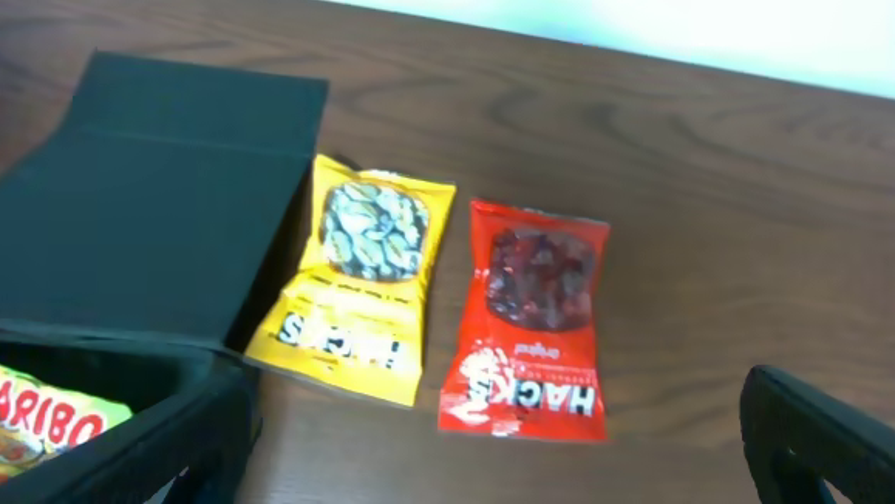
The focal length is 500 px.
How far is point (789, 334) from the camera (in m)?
0.405
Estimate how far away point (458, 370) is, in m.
0.352
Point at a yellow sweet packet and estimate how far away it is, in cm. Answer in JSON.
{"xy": [340, 333], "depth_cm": 34.4}
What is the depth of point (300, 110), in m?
0.429
